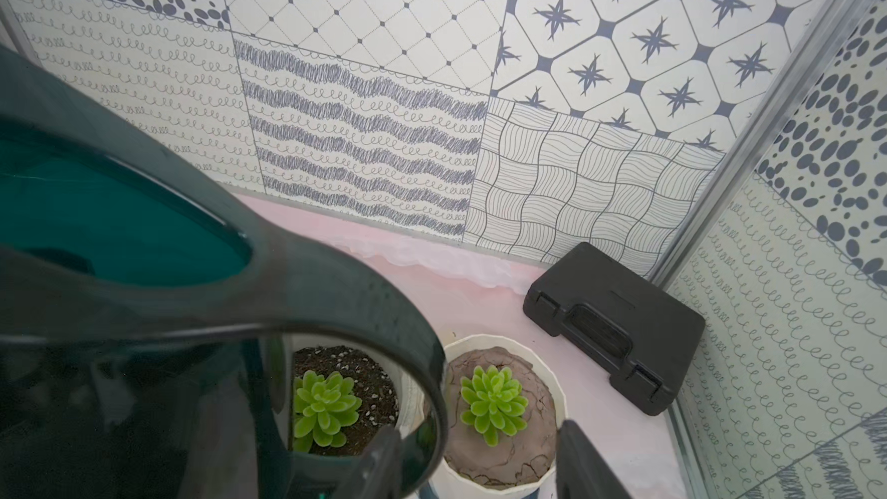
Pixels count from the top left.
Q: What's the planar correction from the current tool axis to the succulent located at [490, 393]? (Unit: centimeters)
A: right by 1.3 cm, down by 15.7 cm
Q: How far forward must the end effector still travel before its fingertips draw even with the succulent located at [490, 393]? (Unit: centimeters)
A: ~15.5 cm
